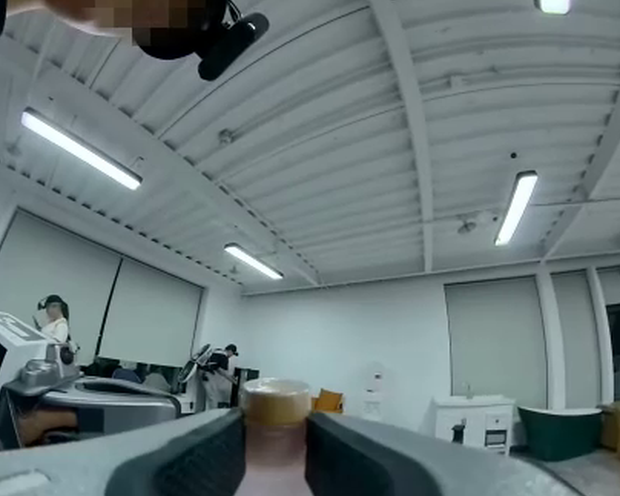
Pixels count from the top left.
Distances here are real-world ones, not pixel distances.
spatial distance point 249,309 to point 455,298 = 474.0 cm
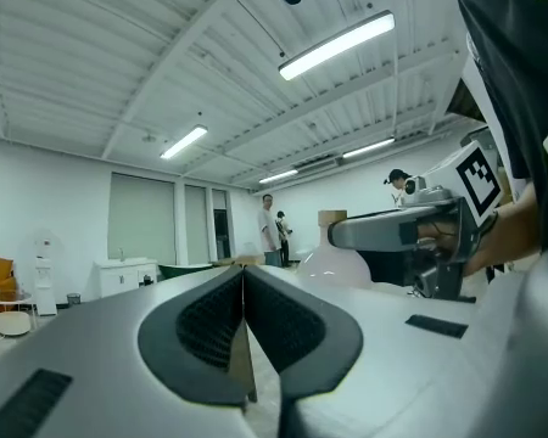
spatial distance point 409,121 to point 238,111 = 403.6 cm
